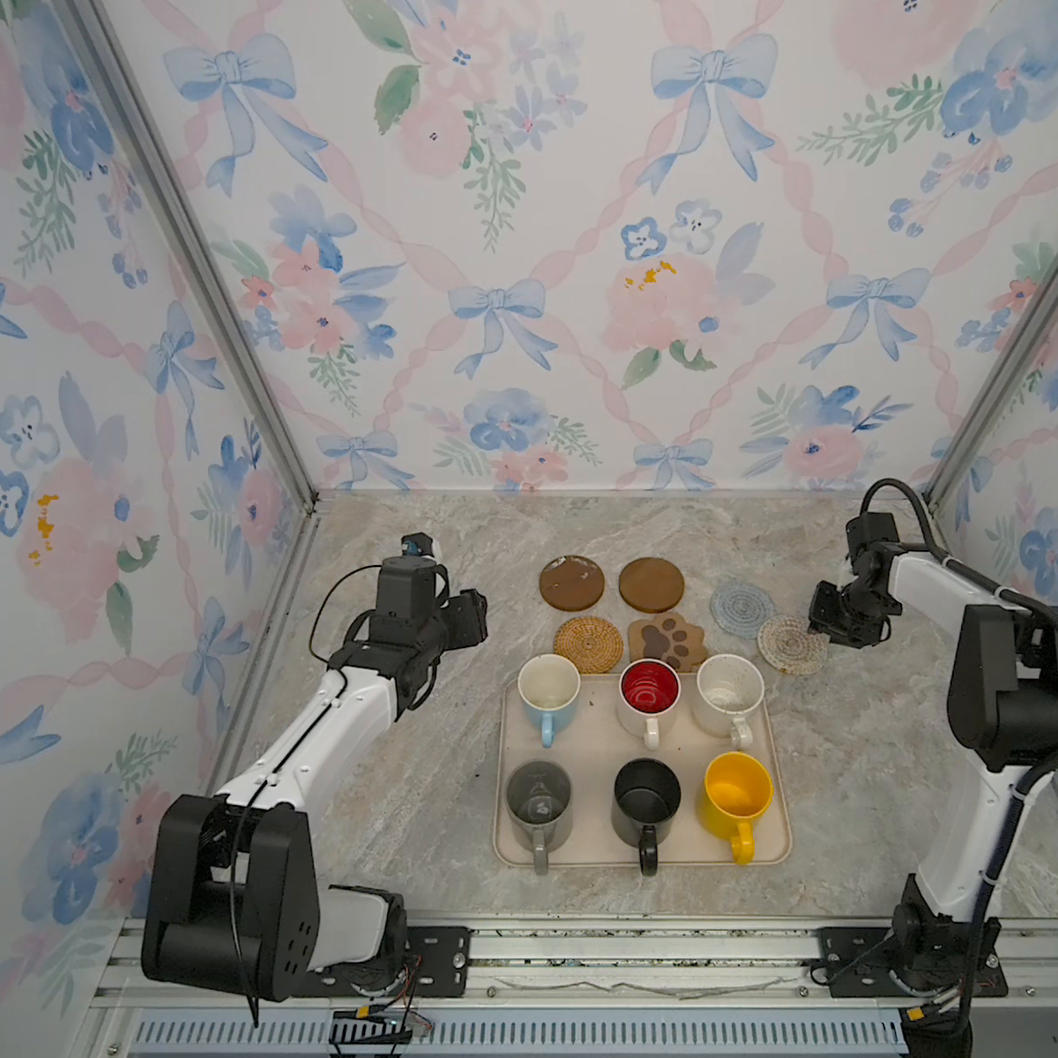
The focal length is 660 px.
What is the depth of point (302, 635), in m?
1.042
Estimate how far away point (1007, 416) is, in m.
1.072
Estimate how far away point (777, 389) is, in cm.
110.1
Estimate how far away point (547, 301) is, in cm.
98.2
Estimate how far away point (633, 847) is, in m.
0.815
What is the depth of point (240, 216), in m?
0.880
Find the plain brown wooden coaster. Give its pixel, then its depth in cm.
(649, 584), 110.5 cm
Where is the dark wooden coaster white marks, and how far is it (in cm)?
(570, 583), 110.1 cm
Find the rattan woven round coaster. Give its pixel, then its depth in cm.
(593, 644), 102.2 cm
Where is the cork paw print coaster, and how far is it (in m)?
(671, 637), 1.033 m
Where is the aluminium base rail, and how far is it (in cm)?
(533, 987), 74.3 cm
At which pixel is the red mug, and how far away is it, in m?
(650, 691), 0.946 m
